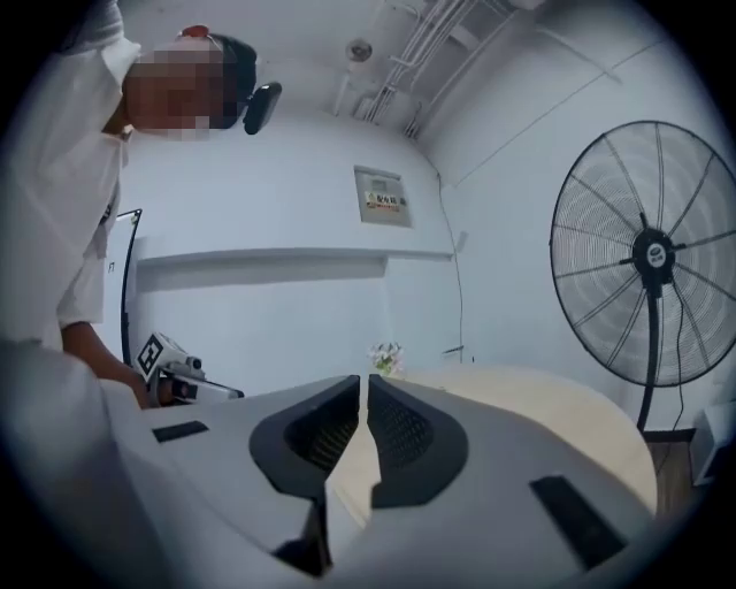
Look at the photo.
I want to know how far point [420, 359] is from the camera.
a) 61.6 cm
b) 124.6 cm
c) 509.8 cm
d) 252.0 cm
b
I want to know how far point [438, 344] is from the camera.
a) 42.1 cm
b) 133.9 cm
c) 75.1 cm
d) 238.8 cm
b
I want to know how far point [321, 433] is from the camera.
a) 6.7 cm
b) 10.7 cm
a
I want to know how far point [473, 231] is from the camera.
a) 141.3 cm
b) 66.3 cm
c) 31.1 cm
a
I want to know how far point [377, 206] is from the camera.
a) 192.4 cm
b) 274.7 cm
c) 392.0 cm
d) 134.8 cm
d
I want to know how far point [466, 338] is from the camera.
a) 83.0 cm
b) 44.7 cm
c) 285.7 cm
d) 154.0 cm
d
